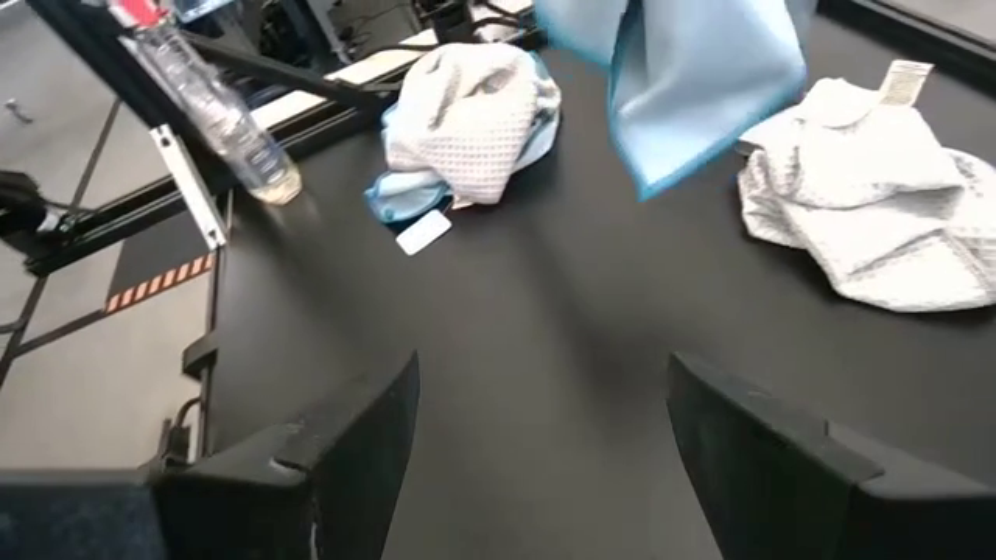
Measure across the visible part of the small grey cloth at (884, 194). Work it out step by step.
Actual size ~ 12.5 cm
Edges: (830, 277), (929, 128)
Size in pixels = sqrt((929 - 830)**2 + (277 - 128)**2) = 179 px
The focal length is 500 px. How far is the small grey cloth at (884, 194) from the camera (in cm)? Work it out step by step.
Distance from the camera = focal length * actual size / size in pixels = 500 * 12.5 / 179 = 34.9 cm
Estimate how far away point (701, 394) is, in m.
0.090
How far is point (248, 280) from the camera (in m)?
0.538
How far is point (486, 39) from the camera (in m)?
0.670
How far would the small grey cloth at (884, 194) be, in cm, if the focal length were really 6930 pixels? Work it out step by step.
Distance from the camera = focal length * actual size / size in pixels = 6930 * 12.5 / 179 = 483.9 cm
